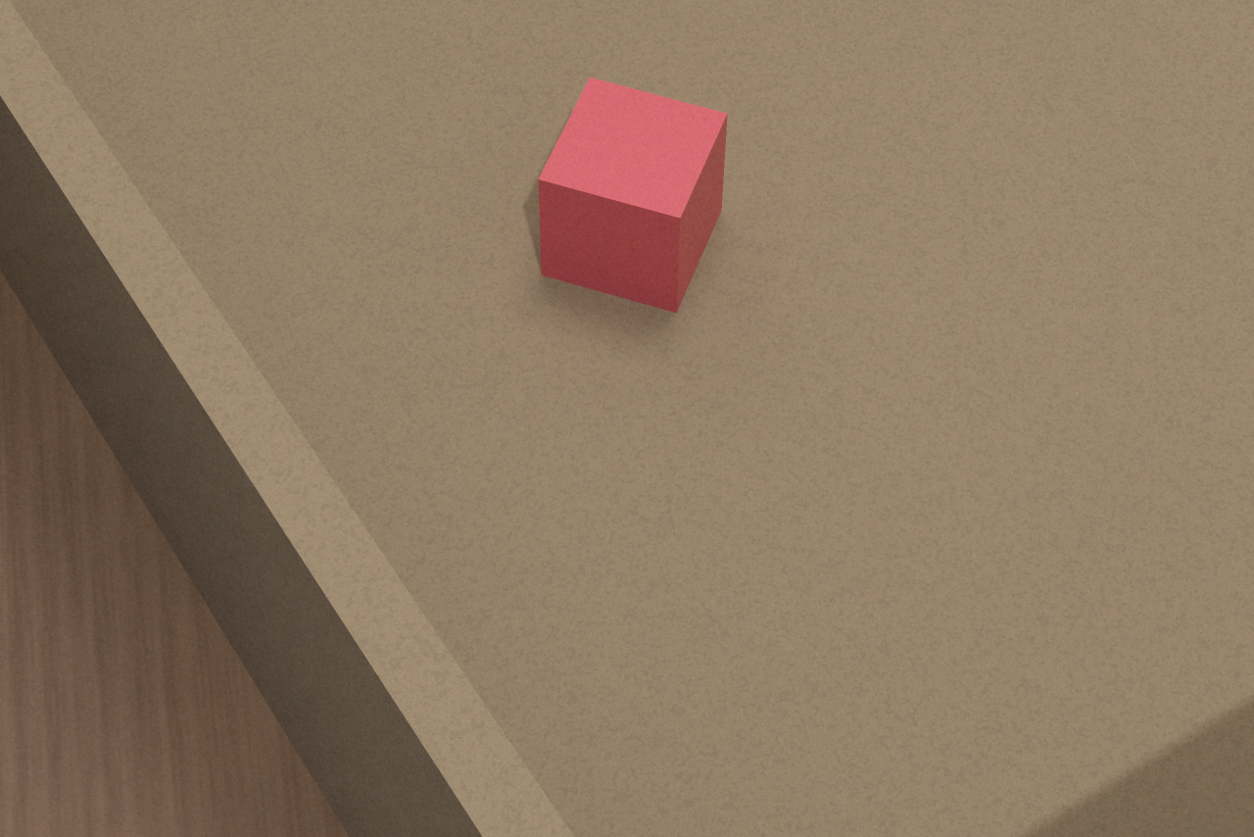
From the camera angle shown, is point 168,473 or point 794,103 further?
point 794,103

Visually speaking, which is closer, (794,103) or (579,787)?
(579,787)

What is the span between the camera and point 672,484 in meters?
0.381

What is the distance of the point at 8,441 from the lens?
0.389 metres

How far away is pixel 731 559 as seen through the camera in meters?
0.373

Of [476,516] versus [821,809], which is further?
[476,516]

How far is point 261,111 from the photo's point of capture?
428 mm

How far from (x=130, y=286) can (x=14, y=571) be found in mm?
81

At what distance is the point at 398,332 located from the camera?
0.399 meters

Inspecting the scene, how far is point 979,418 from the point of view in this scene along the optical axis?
0.389 meters

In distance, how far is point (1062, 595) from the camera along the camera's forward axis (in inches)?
14.55

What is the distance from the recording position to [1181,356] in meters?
0.397

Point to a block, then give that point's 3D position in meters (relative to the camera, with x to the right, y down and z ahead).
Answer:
[632,194], at (0.001, -0.035, 0.385)

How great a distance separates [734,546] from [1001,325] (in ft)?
0.206

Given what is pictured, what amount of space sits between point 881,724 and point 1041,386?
0.226 ft

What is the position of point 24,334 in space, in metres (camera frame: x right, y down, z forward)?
(-0.099, -0.014, 0.401)

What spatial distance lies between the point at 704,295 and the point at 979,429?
5.1 cm

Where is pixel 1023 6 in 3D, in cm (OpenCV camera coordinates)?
(7.2, -7.5, 44.5)
